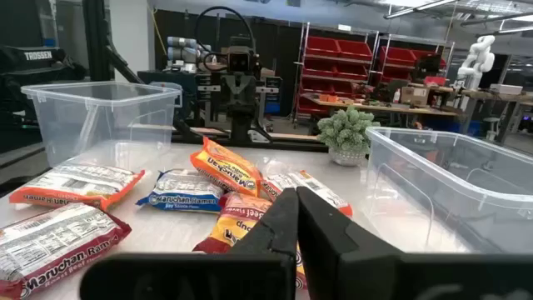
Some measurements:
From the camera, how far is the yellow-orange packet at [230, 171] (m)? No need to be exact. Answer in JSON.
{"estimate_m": 0.46}
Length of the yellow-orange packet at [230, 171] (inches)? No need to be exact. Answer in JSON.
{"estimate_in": 5}
